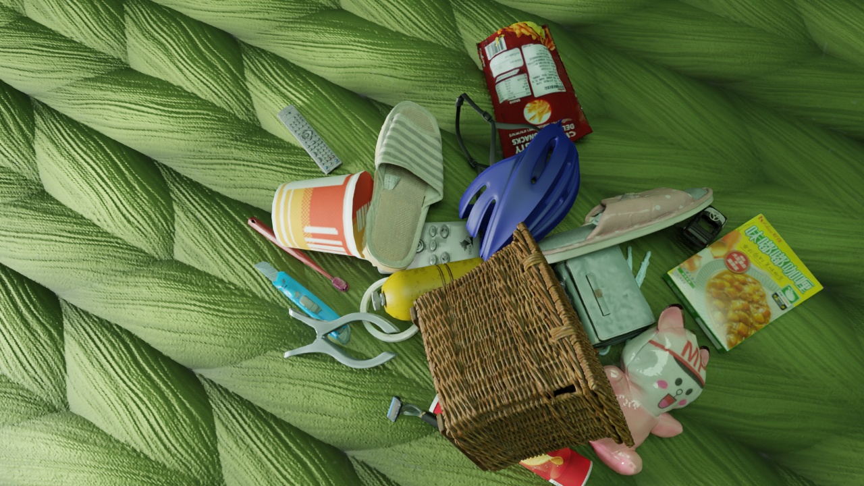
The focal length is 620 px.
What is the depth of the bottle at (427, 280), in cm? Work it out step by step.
Edge pixels: (399, 320), (477, 257)
Physical size parallel to the image plane ~ 13.8 cm
Size in the image = sqrt((477 - 399)**2 + (320 - 257)**2) = 100 px
Distance = focal length * physical size / size in the image = 620 * 13.8 / 100 = 85.6 cm
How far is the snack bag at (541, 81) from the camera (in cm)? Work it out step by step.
Edge pixels: (493, 33), (522, 150)
Physical size parallel to the image plane ~ 18.7 cm
Size in the image = sqrt((522 - 493)**2 + (150 - 33)**2) = 121 px
Distance = focal length * physical size / size in the image = 620 * 18.7 / 121 = 95.8 cm
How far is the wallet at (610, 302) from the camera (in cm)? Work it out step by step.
Edge pixels: (585, 254), (628, 338)
Physical size parallel to the image plane ~ 13.1 cm
Size in the image = sqrt((628 - 585)**2 + (338 - 254)**2) = 94 px
Distance = focal length * physical size / size in the image = 620 * 13.1 / 94 = 86.4 cm
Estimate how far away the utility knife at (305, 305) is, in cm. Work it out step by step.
Edge pixels: (263, 261), (348, 341)
Physical size parallel to the image plane ~ 17.0 cm
Size in the image = sqrt((348 - 263)**2 + (341 - 261)**2) = 117 px
Distance = focal length * physical size / size in the image = 620 * 17.0 / 117 = 90.1 cm
